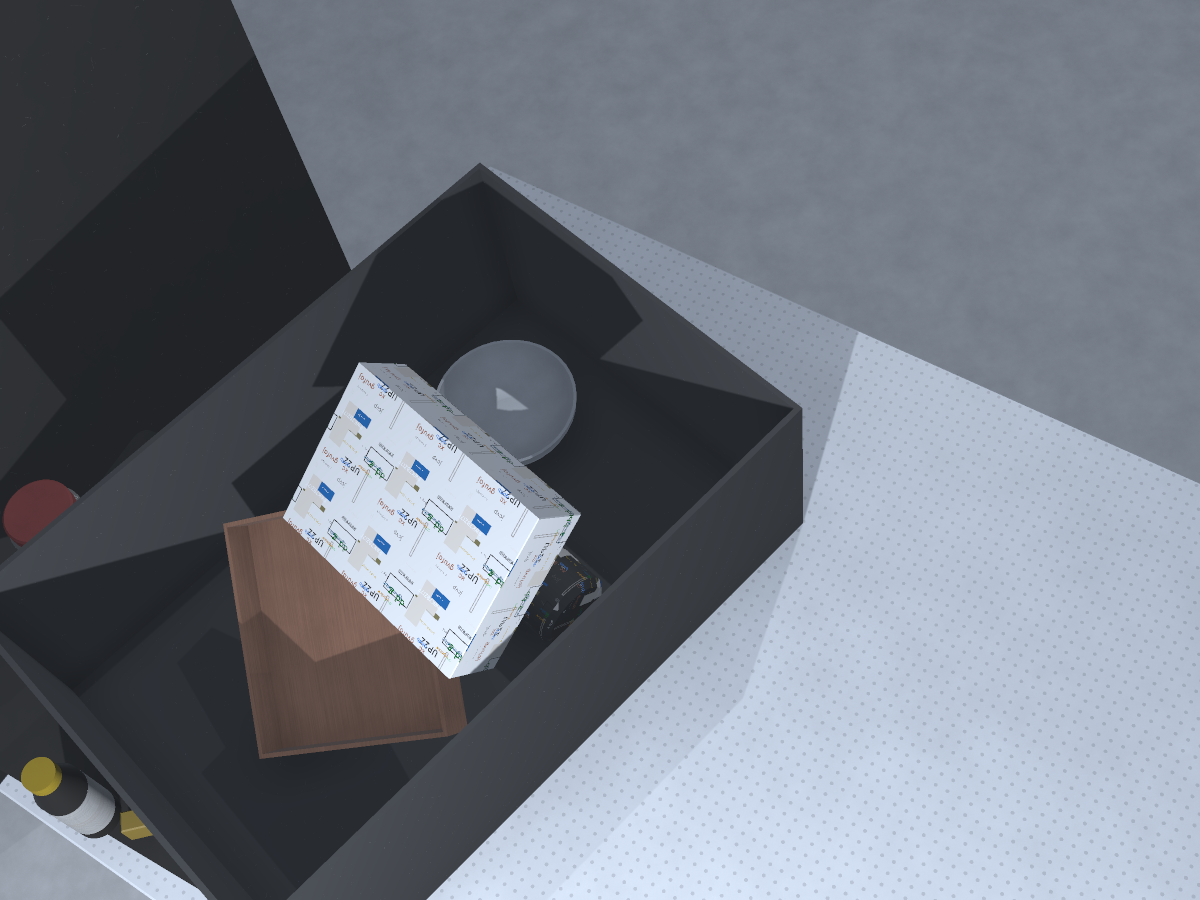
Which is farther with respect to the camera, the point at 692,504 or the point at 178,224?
the point at 178,224

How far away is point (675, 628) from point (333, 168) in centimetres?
156.8

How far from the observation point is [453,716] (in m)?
1.31

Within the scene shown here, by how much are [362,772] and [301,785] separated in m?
0.06

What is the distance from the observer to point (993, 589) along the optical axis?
141.9cm

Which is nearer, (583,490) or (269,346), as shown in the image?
(269,346)

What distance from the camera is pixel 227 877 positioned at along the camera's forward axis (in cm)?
132.6

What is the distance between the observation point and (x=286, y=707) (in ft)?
4.64

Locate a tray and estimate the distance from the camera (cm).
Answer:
[326,653], 139.2 cm

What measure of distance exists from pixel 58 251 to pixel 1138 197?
166.4 centimetres

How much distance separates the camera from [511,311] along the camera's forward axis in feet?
5.33

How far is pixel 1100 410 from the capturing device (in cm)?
231.1

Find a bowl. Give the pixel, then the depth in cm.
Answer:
(514, 395), 157.0 cm

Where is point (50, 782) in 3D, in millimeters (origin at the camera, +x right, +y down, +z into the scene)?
(-462, 279, 1301)

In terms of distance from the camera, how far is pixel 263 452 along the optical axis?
1.47 m

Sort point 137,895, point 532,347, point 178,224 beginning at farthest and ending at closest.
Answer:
point 137,895, point 178,224, point 532,347

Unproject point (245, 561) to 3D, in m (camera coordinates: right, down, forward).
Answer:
(-0.325, 0.102, 1.419)

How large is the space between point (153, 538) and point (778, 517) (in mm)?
573

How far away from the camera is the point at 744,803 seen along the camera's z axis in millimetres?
1352
